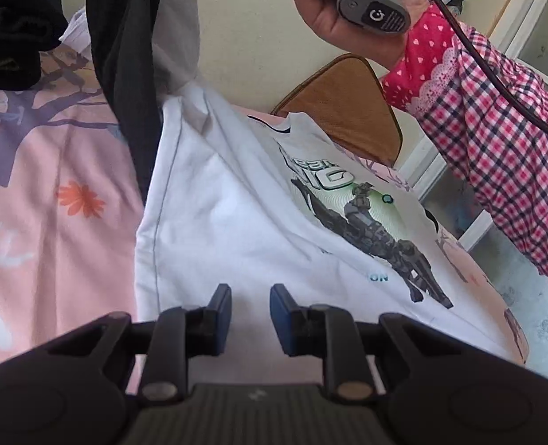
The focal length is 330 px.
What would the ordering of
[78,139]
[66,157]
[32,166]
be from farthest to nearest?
[78,139], [66,157], [32,166]

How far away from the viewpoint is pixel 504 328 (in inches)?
16.91

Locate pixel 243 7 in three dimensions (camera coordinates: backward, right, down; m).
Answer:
(-0.435, -0.044, -0.335)

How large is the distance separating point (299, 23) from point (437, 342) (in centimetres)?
55.4

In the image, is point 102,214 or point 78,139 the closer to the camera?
point 102,214

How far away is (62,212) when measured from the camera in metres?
0.153

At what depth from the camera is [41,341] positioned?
0.099 m

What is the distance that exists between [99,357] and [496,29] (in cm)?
105.1

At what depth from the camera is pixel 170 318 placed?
0.300 feet

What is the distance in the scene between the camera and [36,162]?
0.542ft

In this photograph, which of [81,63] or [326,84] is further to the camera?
[326,84]

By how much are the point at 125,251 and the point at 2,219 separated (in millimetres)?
70

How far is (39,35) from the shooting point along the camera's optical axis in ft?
0.628

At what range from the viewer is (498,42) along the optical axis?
0.651 m

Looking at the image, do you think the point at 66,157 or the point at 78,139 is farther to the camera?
the point at 78,139

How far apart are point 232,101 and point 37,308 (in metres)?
0.506

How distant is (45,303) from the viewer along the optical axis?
0.364 feet

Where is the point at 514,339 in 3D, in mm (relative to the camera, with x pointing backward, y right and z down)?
(-432, 420, 203)

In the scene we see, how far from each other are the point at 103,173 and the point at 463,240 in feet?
2.583

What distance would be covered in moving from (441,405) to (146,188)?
0.202m

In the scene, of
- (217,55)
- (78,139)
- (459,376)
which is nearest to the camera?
(459,376)

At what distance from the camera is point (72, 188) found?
17.0 centimetres

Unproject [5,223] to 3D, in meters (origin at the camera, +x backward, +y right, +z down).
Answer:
(-0.123, -0.131, 0.001)
